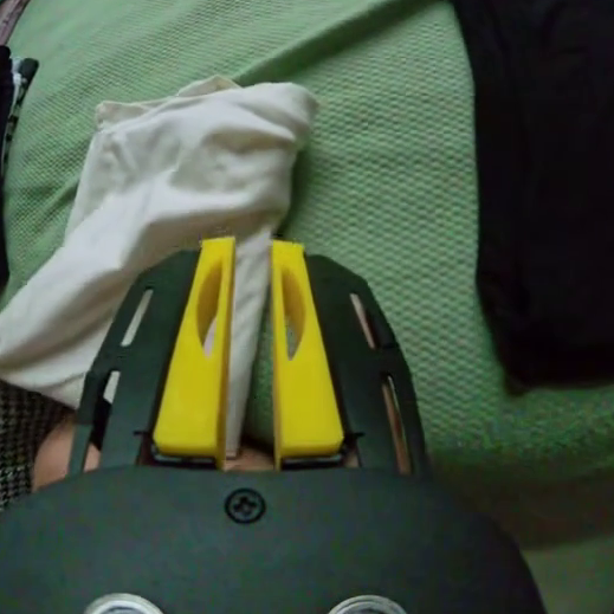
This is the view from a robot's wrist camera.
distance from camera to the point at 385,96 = 23.1 cm.
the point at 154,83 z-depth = 28.4 cm.
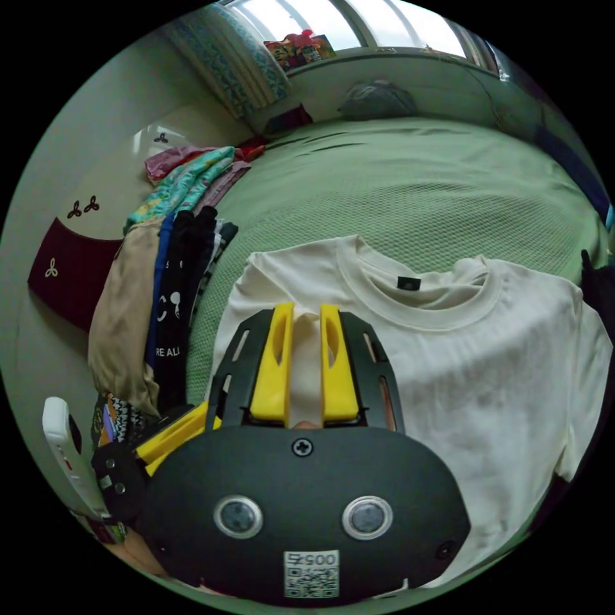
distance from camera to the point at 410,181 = 23.6 cm.
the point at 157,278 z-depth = 21.3 cm.
